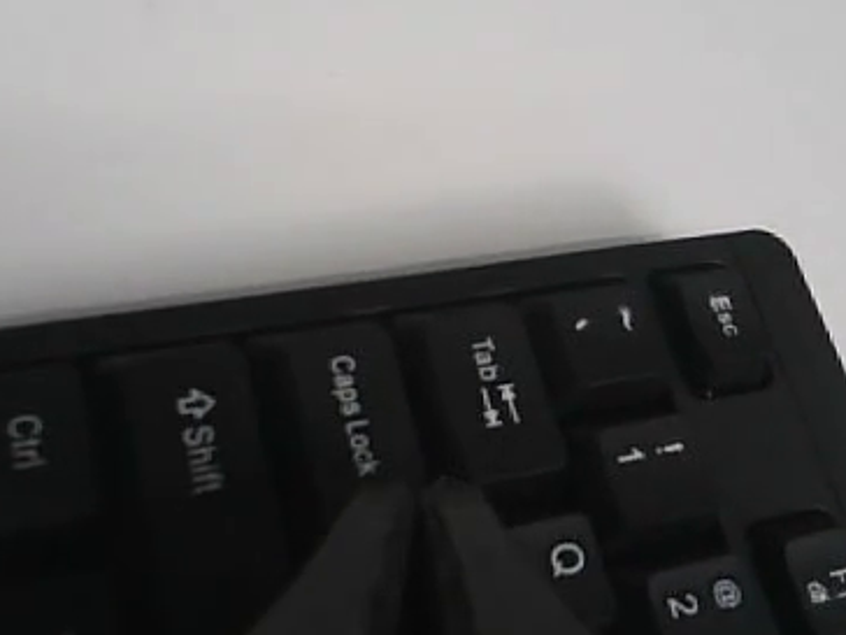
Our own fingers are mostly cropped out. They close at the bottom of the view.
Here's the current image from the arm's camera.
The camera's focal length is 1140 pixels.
In this image, the keyboard at (22, 529) sits on the gripper's left.
The distance separating the key at (1, 440) from the fingertips is 2 in.
